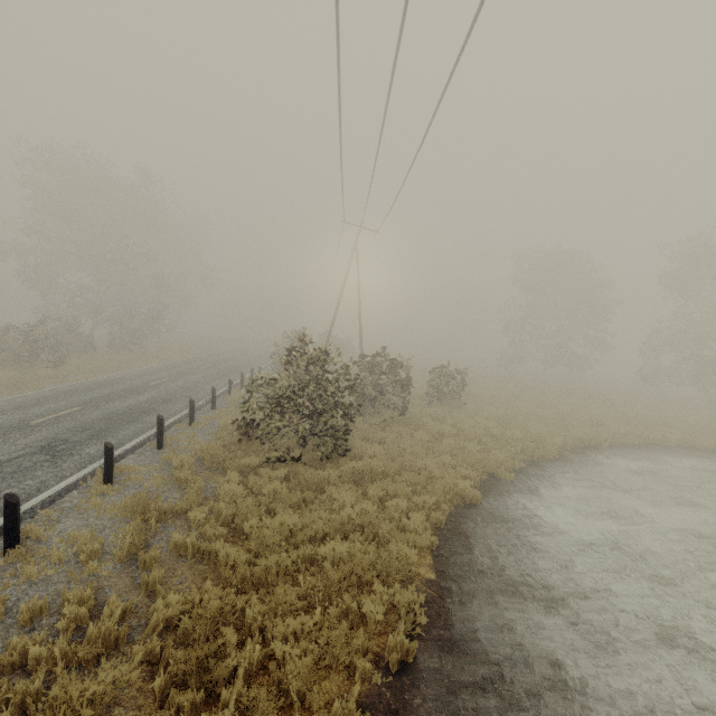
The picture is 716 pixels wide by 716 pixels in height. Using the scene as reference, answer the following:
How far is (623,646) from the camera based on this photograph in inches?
218

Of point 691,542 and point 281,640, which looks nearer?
point 281,640

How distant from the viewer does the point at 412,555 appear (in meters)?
6.56

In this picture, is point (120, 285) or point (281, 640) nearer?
point (281, 640)

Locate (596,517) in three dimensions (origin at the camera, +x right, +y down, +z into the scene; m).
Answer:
(6.42, 4.28, 9.62)

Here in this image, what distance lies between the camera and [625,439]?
17344 millimetres

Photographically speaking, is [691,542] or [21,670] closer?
[21,670]

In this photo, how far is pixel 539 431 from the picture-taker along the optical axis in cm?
1496

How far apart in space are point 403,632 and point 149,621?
3.50m

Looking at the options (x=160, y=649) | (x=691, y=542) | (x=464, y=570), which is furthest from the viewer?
(x=691, y=542)

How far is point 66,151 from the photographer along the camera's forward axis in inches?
1198

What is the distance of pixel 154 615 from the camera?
4805 mm

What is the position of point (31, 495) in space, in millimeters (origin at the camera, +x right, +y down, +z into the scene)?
(-6846, 2877, 7516)

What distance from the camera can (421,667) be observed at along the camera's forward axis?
15.7ft

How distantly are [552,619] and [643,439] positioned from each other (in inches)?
618

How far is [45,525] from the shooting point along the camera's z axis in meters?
6.79

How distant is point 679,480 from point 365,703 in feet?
47.2

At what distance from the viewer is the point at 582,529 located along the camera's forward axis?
891 cm

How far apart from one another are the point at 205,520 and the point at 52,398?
39.7 feet

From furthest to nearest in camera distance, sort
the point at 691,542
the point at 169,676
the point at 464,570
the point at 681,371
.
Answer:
the point at 681,371 > the point at 691,542 > the point at 464,570 > the point at 169,676

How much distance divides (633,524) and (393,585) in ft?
24.7

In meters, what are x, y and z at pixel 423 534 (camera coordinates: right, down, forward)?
(1.34, 3.62, 7.35)
